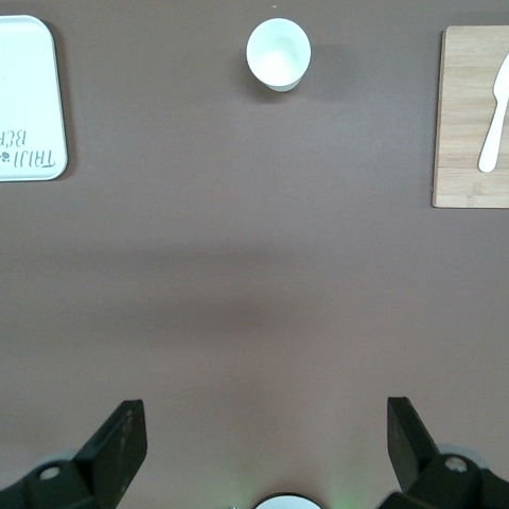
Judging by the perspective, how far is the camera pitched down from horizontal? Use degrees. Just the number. 78
